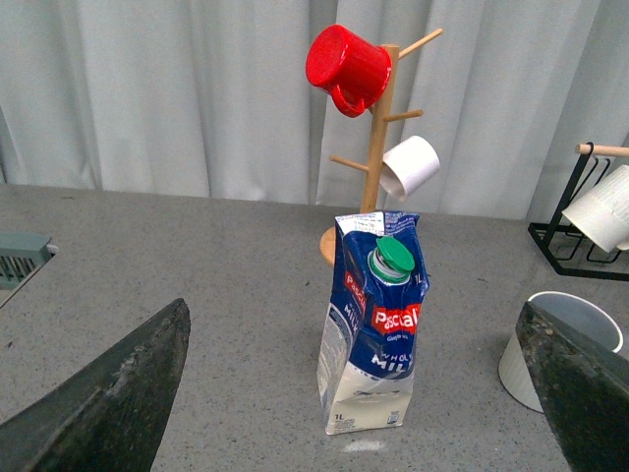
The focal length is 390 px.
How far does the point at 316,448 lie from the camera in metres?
0.350

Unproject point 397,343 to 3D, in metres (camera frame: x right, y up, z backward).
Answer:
(0.058, -0.070, -0.273)

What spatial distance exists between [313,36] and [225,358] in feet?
1.543

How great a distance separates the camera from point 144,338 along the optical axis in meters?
0.081

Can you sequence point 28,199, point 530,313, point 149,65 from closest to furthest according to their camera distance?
point 530,313, point 149,65, point 28,199

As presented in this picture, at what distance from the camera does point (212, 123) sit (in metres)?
0.658

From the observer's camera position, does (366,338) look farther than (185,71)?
No

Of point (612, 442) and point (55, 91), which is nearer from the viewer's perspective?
point (612, 442)

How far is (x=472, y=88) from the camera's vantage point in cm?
60.3

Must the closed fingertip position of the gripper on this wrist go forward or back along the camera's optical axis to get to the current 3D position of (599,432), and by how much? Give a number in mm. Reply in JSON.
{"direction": "back", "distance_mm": 27}

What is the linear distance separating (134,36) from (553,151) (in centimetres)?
70.1

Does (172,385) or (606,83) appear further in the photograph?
(606,83)

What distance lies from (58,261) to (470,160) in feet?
2.160

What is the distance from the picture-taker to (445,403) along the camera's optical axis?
396mm

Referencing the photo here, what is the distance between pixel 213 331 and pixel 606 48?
68.4 cm

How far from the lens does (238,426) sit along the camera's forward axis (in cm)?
36.2

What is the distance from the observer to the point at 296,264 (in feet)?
1.879

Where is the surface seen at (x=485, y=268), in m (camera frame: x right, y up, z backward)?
(0.258, -0.040, -0.591)

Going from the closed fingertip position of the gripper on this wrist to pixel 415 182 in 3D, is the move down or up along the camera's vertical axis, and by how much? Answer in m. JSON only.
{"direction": "up", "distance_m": 0.099}

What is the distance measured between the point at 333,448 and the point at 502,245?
45.6cm

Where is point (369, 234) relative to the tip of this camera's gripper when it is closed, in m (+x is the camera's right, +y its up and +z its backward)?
(0.030, 0.024, -0.184)

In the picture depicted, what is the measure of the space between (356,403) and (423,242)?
1.206ft

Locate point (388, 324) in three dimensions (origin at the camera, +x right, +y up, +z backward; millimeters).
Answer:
(50, -56, -265)

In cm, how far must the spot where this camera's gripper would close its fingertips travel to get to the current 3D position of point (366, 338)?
18.8

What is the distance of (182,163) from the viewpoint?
689 millimetres

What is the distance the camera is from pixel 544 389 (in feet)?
0.291

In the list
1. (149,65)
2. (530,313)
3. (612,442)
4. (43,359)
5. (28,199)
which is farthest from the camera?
(28,199)
